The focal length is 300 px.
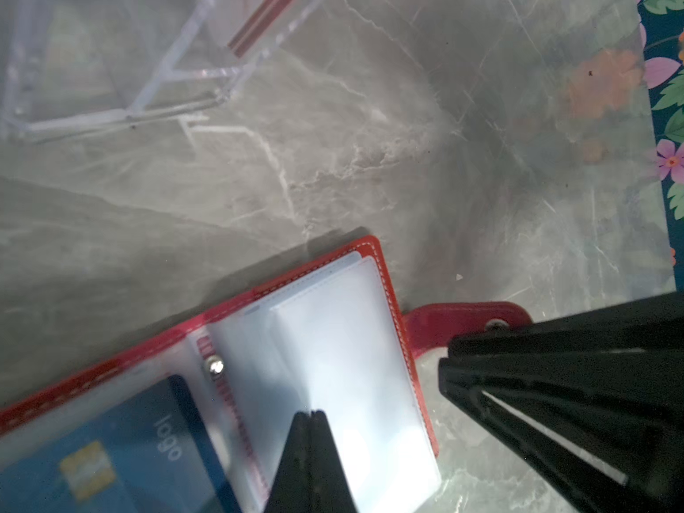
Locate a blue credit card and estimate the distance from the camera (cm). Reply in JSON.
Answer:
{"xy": [125, 441], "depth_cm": 7.5}

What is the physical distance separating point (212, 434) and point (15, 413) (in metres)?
0.05

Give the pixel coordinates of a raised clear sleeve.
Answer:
(346, 358)

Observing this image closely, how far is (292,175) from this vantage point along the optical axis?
115 mm

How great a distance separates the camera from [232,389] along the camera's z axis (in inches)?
3.68

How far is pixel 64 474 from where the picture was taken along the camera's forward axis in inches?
2.65

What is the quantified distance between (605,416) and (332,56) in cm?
14.8

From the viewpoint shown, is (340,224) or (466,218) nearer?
(340,224)

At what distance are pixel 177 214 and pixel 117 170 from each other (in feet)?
0.06

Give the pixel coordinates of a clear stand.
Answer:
[97,64]

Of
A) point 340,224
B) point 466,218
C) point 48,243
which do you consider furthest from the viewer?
point 466,218

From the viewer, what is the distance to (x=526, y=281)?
21.7 cm

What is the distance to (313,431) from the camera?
81mm

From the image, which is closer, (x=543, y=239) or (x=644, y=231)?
(x=543, y=239)

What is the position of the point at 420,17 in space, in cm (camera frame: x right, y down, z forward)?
(4.2, -12.2, 16.7)

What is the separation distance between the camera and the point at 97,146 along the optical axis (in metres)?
0.08

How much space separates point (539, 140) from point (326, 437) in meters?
0.26

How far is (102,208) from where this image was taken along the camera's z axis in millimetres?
79

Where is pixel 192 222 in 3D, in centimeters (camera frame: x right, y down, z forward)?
(-4.9, -1.0, 9.3)

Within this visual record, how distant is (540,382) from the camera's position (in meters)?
0.10
